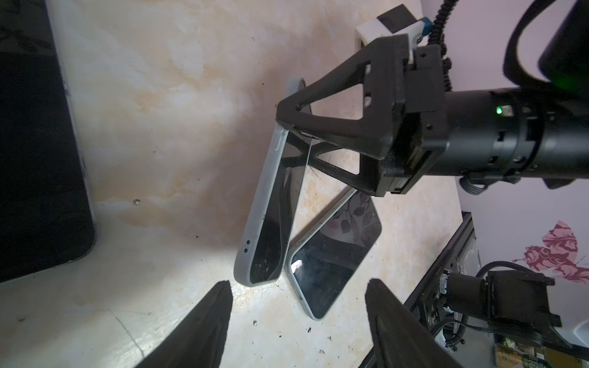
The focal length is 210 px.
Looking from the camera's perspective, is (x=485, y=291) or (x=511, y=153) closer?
(x=511, y=153)

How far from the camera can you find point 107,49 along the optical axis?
0.130m

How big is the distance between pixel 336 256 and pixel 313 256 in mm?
34

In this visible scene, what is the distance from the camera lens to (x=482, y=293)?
0.341m

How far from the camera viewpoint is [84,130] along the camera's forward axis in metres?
0.120

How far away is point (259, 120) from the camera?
19.4 centimetres

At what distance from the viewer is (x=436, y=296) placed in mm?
368

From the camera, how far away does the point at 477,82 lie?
1.795ft

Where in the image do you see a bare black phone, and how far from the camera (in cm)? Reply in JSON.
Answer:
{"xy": [334, 254], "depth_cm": 22.3}

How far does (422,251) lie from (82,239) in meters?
0.450

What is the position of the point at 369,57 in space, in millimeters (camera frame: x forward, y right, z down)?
(121, 42, -65)

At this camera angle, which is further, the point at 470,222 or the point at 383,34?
the point at 470,222

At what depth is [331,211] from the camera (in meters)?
0.230

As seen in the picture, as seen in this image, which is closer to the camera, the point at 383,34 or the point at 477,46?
the point at 383,34

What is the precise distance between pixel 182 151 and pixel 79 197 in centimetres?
5.9

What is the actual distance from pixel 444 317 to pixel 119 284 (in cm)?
47.4

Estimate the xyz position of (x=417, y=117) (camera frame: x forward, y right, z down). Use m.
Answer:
(0.118, 0.069, -0.031)

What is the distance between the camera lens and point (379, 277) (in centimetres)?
28.6
